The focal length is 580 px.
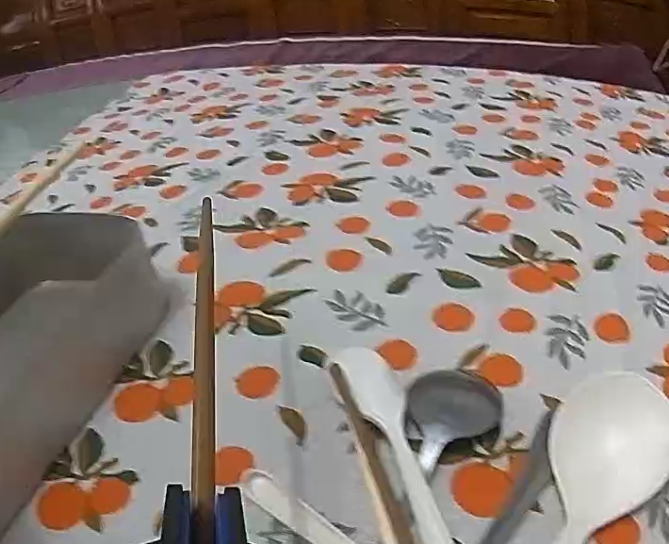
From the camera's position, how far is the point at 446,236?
35.8cm

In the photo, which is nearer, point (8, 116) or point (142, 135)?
point (142, 135)

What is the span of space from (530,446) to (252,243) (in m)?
0.213

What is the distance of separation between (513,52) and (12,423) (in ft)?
3.562

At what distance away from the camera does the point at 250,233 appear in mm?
380

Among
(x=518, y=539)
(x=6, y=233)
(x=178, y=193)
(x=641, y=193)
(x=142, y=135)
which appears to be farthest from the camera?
(x=142, y=135)

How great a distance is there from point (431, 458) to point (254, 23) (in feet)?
4.273

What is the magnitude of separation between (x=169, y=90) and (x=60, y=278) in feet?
1.321

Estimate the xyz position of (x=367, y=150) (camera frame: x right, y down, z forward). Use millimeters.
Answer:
(29, -99, 467)

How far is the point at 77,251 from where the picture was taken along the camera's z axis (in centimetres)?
33.5

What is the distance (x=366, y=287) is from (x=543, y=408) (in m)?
0.121

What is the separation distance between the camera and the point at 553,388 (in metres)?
0.254

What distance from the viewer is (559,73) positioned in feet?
3.138

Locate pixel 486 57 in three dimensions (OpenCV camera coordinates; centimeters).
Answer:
(30.1, -40.5, 102.6)

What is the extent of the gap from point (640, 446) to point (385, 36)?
1.184 meters

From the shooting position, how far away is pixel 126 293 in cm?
28.2

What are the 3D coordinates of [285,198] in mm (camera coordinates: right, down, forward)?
(-34, -53, 414)

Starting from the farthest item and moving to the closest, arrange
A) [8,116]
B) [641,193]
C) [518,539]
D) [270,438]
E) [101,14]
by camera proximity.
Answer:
[101,14] → [8,116] → [641,193] → [270,438] → [518,539]

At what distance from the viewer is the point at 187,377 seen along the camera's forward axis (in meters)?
0.278

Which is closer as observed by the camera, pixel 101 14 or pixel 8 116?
pixel 8 116

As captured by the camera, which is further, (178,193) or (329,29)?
(329,29)

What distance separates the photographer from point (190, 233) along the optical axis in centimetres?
38.8

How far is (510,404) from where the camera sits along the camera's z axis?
0.249 m
